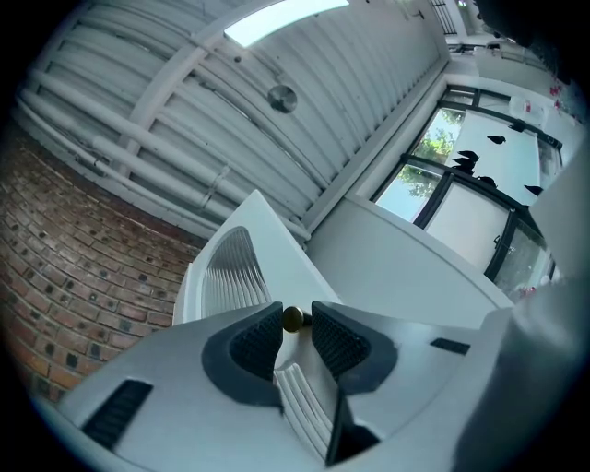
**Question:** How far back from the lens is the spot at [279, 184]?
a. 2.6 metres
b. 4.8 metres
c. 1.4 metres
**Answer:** c

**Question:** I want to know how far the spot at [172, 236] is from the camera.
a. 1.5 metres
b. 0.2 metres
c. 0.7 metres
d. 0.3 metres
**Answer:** c

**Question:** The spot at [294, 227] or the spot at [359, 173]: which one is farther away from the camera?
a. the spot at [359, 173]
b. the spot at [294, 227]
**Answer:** a

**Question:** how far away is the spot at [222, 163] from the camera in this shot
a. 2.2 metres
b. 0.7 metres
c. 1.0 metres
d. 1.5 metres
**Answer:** c

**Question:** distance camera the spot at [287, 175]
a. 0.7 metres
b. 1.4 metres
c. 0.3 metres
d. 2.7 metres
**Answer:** b

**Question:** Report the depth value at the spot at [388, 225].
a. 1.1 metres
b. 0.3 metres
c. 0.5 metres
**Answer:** a

